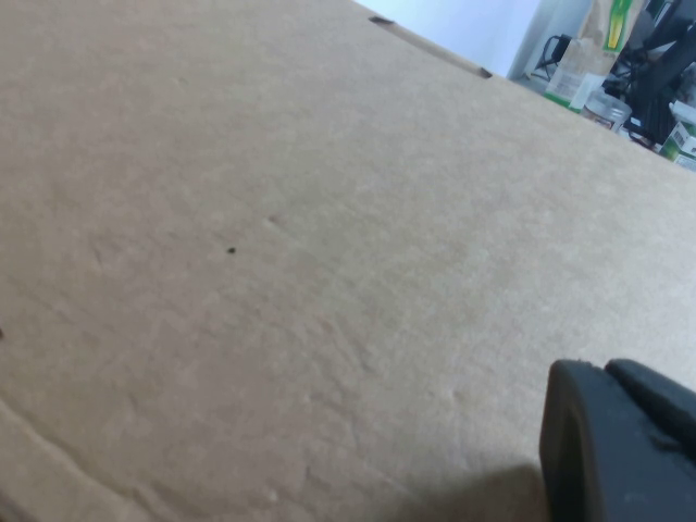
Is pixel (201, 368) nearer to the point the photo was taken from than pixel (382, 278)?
yes
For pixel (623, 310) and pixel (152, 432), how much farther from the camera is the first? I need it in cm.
about 5.9 centimetres
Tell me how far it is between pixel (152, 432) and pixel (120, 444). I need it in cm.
about 0.5 centimetres
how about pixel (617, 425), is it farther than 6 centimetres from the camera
yes
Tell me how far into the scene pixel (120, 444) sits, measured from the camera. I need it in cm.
about 10.6 centimetres
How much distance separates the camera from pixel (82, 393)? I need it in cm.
about 11.2 centimetres
